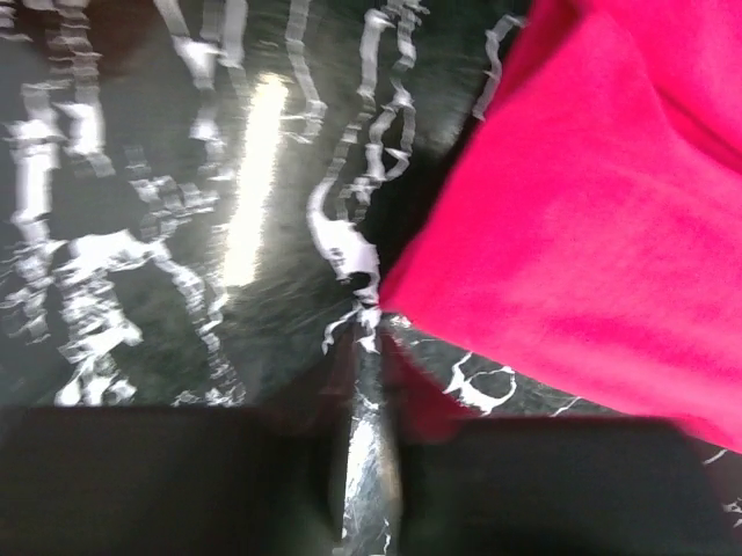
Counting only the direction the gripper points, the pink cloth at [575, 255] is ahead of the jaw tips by 16 millimeters.
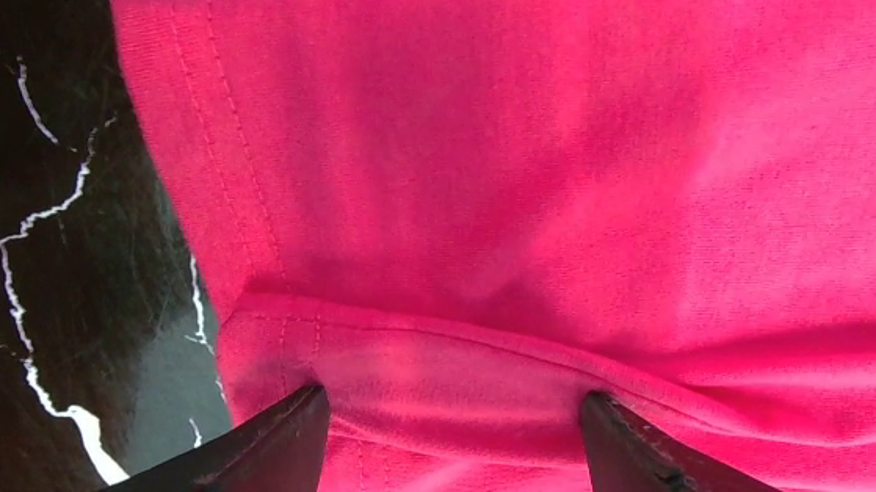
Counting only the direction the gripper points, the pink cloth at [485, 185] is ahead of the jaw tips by 22 millimeters.
